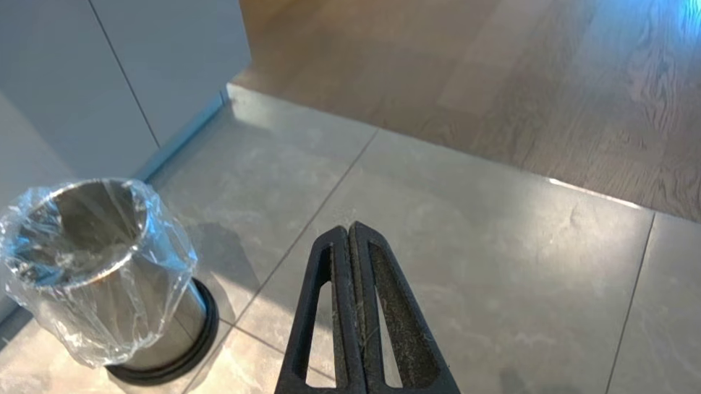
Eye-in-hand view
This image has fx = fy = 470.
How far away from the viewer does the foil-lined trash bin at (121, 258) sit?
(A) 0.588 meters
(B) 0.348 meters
A
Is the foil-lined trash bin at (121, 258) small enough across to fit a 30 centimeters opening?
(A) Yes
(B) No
A
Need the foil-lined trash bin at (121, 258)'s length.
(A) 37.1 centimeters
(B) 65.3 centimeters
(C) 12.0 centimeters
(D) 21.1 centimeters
A
